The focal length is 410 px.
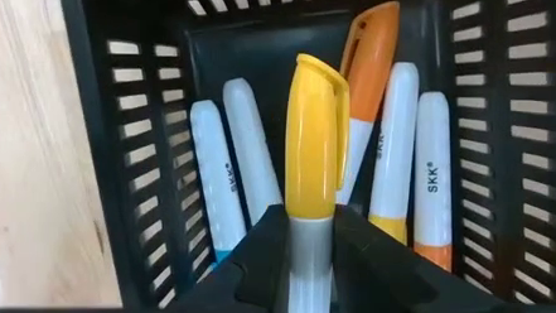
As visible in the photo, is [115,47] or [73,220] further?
[73,220]

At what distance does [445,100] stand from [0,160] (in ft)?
0.53

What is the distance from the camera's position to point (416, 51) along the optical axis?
0.451 feet

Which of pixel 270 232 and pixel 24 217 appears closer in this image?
pixel 270 232

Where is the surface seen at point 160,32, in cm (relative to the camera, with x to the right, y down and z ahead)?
(-3.5, -3.7, 11.9)

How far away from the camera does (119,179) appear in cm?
9.7

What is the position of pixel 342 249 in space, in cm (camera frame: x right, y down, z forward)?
(1.4, 2.0, 9.1)

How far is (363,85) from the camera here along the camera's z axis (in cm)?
13.2

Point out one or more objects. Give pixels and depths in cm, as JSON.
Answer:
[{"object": "yellow cap", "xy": [315, 135], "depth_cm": 9.8}]

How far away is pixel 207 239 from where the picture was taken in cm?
14.3

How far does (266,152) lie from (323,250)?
4.8cm

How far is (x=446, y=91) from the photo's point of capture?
13.7 cm

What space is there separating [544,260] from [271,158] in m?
0.09

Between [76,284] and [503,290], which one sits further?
[76,284]

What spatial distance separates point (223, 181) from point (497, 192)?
3.34 inches

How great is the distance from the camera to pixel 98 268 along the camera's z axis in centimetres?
15.8

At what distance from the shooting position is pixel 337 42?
13.7 centimetres

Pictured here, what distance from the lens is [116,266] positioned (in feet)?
0.33
